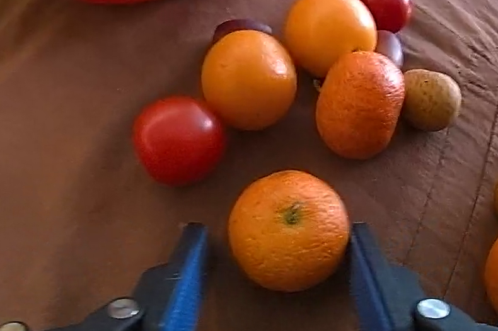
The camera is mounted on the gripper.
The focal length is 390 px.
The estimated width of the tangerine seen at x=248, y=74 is 0.03 meters.
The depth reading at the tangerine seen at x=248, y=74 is 0.13 meters.
